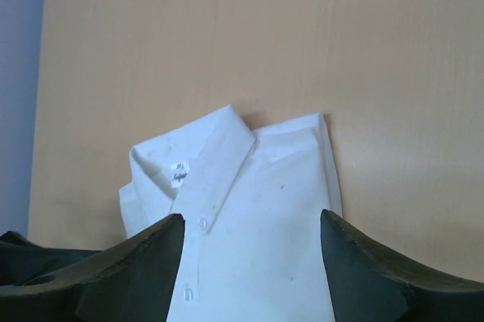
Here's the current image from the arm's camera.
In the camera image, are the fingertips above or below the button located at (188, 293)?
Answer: Above.
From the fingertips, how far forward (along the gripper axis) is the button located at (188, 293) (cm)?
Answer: 3.1 cm.
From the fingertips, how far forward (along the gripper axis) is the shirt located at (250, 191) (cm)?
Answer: 8.1 cm.
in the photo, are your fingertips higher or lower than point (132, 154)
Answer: Lower.
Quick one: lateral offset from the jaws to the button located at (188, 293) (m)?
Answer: Left by 0.065 m.
